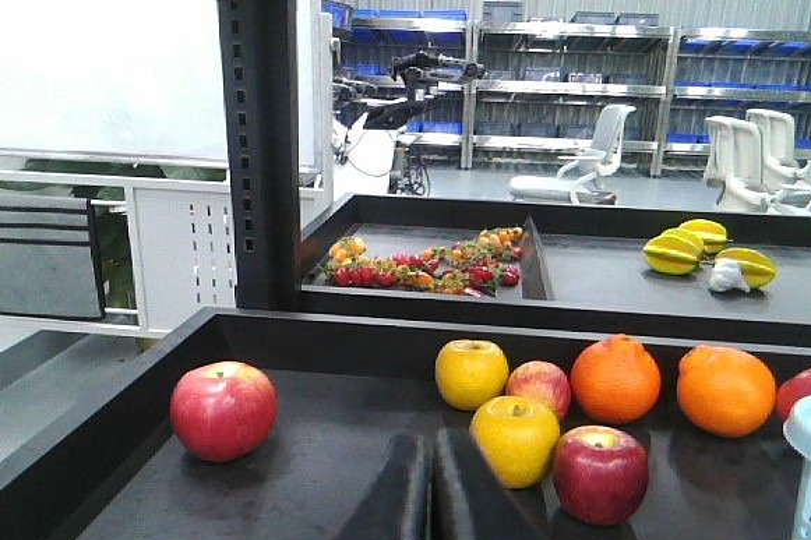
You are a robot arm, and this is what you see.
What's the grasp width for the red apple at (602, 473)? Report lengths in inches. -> Roughly 3.0 inches.
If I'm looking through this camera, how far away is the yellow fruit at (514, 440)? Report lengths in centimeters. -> Maybe 60.7 centimeters.
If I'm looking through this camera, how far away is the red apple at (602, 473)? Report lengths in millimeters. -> Close to 560 millimeters.
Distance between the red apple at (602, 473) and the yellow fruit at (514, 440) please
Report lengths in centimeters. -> Straight line: 8.2 centimeters.
